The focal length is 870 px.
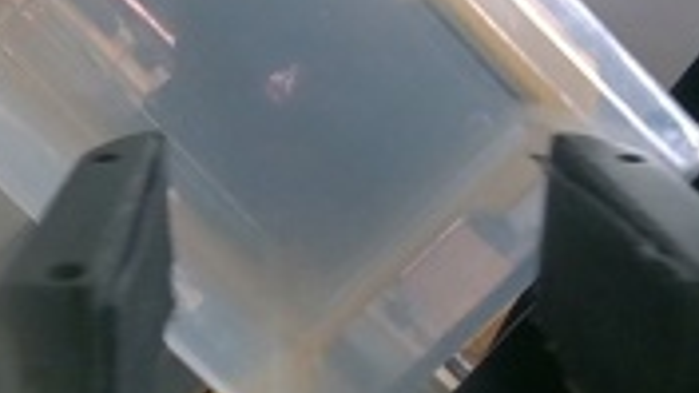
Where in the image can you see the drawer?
(276, 69)

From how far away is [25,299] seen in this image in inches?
2.83

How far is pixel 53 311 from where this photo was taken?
72mm

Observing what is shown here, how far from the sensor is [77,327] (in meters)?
0.072

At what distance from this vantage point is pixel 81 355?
0.240ft
